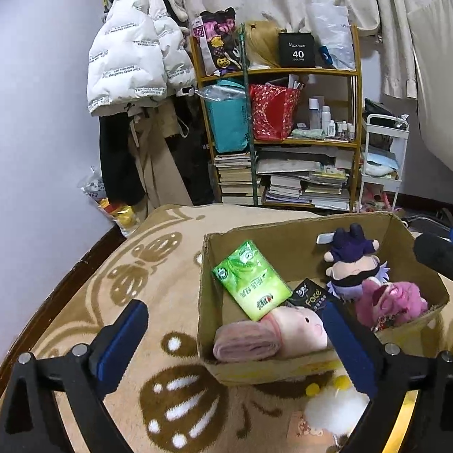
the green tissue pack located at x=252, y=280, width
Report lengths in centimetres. 7.2 centimetres
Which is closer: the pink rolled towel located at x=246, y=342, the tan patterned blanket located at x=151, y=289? the pink rolled towel
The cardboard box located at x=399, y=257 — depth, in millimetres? 237 millimetres
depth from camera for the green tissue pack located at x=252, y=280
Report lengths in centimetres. 22.8 centimetres
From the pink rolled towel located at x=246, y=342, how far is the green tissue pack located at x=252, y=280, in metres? 0.097 metres
